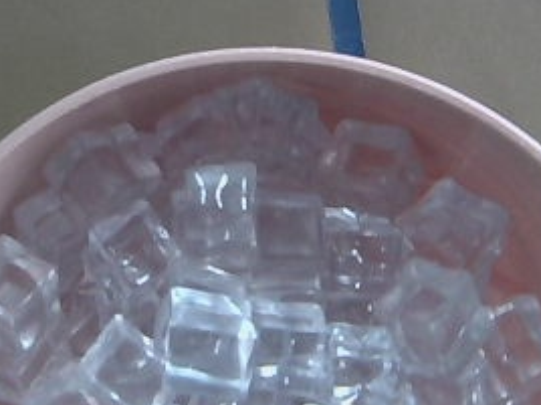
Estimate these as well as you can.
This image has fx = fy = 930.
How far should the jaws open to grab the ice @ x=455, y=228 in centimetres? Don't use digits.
three centimetres
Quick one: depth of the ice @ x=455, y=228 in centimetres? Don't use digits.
twenty-seven centimetres
